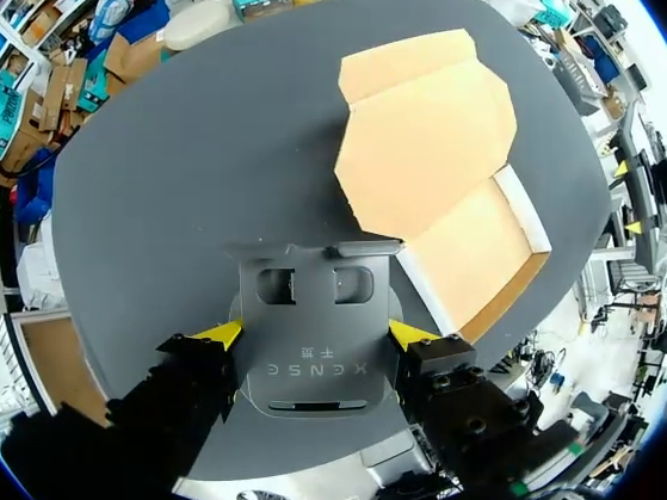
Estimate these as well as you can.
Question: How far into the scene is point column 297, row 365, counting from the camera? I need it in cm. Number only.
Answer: 9.3

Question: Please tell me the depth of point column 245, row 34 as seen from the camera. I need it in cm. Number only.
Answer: 28.1

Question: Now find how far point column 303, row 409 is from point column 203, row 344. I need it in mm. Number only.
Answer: 54

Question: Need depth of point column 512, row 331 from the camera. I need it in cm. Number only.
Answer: 28.8

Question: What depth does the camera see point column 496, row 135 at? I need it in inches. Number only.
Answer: 9.1

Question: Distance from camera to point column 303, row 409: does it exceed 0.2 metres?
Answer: no

